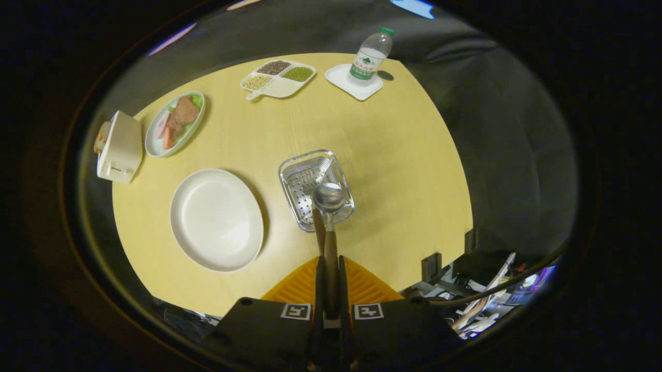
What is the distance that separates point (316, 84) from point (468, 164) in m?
0.821

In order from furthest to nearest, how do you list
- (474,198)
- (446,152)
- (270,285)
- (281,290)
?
(474,198)
(446,152)
(270,285)
(281,290)

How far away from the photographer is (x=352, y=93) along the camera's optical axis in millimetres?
333

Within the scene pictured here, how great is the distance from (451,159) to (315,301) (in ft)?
1.514

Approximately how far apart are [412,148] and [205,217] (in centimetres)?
46.5

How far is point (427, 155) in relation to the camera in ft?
1.143

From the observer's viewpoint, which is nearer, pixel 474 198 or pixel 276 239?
pixel 276 239

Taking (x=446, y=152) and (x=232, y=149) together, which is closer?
(x=232, y=149)

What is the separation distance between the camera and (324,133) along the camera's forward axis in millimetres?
316

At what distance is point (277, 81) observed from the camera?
309 millimetres

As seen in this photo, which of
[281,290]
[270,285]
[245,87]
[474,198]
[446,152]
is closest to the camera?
[281,290]

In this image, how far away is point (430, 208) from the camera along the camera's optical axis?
330 mm

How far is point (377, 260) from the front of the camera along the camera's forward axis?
0.295m

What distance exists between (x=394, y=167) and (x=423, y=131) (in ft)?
0.524

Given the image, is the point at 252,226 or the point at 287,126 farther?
the point at 287,126

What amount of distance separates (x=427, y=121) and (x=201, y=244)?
2.044 ft

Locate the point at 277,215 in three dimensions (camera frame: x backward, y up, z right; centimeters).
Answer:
(-28.1, -4.5, -9.8)

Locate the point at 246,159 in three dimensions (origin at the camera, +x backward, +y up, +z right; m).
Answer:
(-0.285, 0.073, -0.165)

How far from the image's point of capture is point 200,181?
0.249 meters

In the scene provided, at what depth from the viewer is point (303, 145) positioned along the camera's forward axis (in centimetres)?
30.6

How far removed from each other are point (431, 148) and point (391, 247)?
284mm

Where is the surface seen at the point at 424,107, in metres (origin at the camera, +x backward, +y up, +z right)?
(-0.376, 0.280, 0.257)

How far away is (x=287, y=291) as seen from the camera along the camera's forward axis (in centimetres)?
8.6
